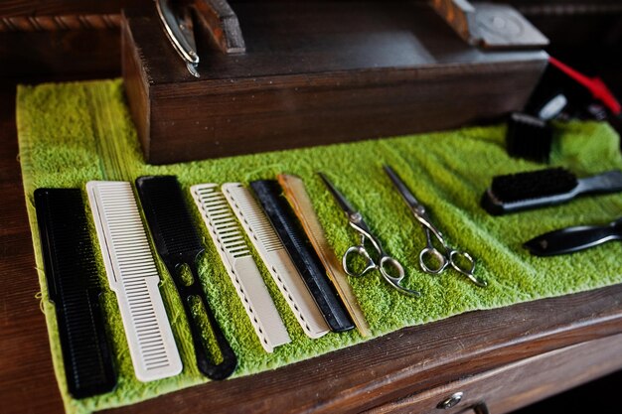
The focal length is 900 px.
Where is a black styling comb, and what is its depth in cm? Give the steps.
Location: (75, 290)
Endpoints: (55, 189), (92, 395)
Size in pixels = sqrt((92 - 55)^2 + (395 - 189)^2) = 209 px
Actual size: about 17.2 cm
Depth = focal length * actual size / size in pixels = 900 * 17.2 / 209 = 74.1 cm
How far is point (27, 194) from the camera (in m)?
0.809
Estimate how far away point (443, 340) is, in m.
0.782
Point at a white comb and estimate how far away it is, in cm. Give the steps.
Location: (134, 280)
Endpoints: (104, 181), (162, 377)
Size in pixels = sqrt((162 - 104)^2 + (377 - 181)^2) = 204 px
Actual size: about 17.3 cm
Depth = focal length * actual size / size in pixels = 900 * 17.3 / 204 = 76.3 cm
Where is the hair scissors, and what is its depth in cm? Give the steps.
Location: (364, 251)
Endpoints: (318, 173), (415, 296)
Size in pixels = sqrt((415 - 318)^2 + (296 - 173)^2) = 157 px
Actual size: about 14.5 cm
Depth = focal length * actual size / size in pixels = 900 * 14.5 / 157 = 83.1 cm
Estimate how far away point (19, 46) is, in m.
0.921
